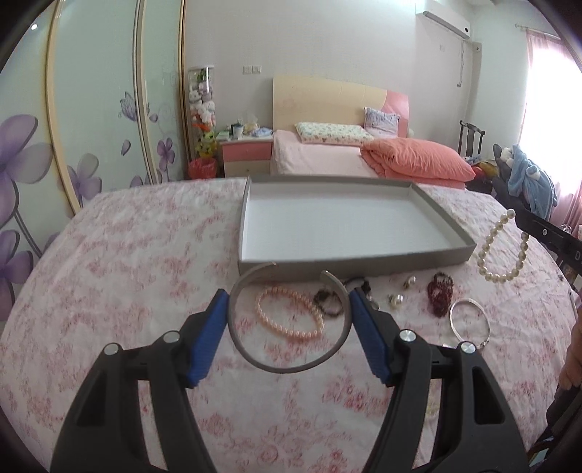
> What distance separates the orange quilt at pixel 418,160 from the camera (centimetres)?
108.5 cm.
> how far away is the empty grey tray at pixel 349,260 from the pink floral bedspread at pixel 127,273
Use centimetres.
26.5 cm.
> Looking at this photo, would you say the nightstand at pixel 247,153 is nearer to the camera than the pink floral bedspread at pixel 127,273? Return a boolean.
False
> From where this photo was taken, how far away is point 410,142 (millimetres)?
1187 mm.
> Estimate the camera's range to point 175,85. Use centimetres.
146.9 cm.
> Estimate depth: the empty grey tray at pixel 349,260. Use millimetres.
218 mm.
